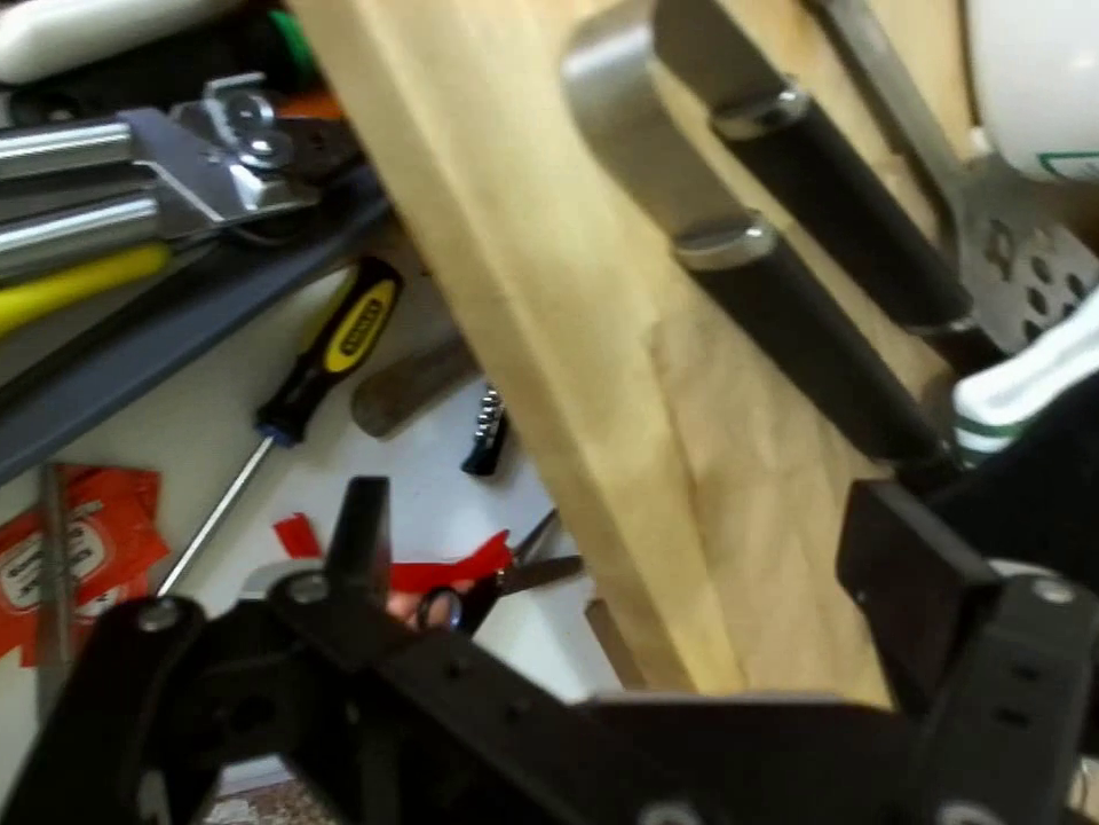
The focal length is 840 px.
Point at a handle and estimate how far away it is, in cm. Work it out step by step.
Position in the image: (742, 265)
Edge pixels: (784, 374), (846, 316)
Apparent span = √((846 - 784)² + (374 - 316)²) = 85 px
Actual span ≈ 2.6 cm
Depth = focal length · actual span / apparent span = 840 · 2.6 / 85 = 25.7 cm
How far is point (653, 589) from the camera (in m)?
0.24
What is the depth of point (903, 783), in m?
0.07
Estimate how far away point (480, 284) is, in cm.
20.7
